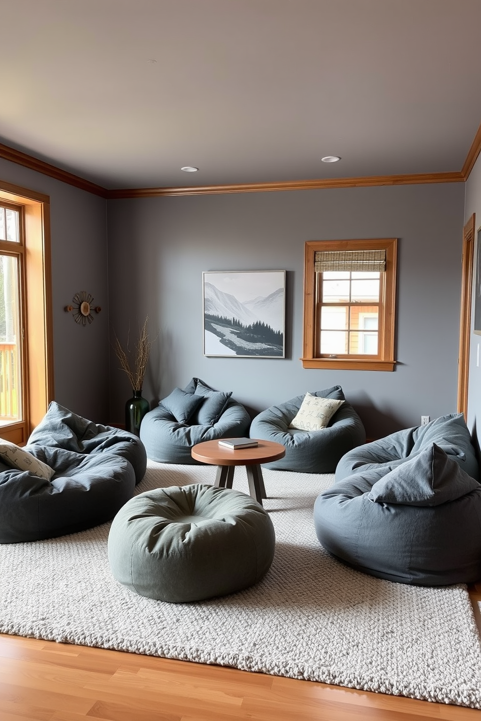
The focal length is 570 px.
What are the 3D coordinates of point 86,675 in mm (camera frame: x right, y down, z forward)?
(-597, 1220, 2221)

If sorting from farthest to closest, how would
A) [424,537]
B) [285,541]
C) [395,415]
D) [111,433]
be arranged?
[395,415], [111,433], [285,541], [424,537]

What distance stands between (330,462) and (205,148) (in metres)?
2.87

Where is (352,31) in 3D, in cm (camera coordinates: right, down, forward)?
(55, -160, 279)

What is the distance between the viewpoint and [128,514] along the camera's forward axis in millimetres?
2986

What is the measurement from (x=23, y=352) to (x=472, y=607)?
14.2ft

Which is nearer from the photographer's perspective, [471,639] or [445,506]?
[471,639]

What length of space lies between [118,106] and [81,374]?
3.05 metres

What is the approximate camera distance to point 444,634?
244 cm

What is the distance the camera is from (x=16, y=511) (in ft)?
10.9

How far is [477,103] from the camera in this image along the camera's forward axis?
3.68 m

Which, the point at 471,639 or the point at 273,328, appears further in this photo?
the point at 273,328

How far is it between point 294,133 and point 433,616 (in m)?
3.40

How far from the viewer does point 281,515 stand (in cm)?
390

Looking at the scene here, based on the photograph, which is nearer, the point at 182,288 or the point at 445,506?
the point at 445,506

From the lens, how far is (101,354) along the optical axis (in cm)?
650

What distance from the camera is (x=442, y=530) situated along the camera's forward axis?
2.81m

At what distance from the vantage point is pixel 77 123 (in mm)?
4152

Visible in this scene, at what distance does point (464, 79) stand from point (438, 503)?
2403 millimetres

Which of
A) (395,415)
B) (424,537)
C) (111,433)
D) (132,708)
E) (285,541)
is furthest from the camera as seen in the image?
(395,415)

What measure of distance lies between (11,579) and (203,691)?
4.30ft

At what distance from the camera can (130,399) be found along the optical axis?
6.30m

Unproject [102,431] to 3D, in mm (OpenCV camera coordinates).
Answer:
(-1169, 600, 4840)
